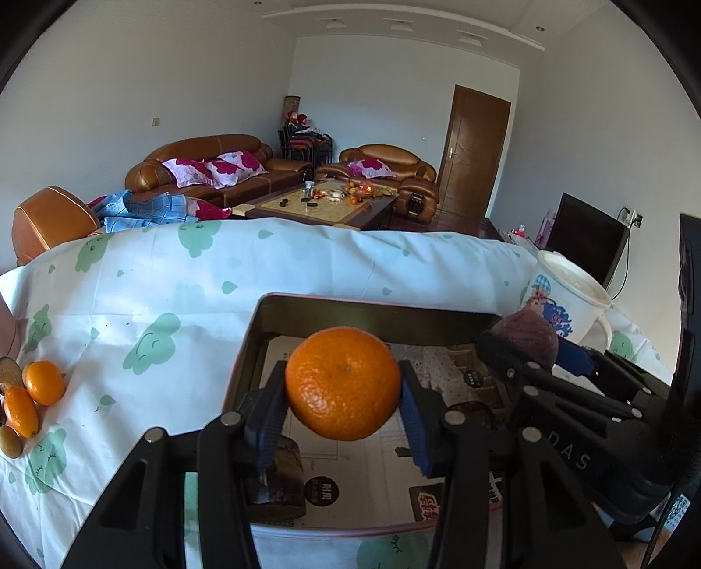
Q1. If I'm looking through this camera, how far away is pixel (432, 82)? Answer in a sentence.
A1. The camera is 2.848 metres from pixel (432, 82).

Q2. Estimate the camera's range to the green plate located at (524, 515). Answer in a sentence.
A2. No green plate in view, so I can't say.

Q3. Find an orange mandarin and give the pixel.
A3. (344, 383)

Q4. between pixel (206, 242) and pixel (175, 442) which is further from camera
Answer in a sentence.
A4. The more distant is pixel (206, 242).

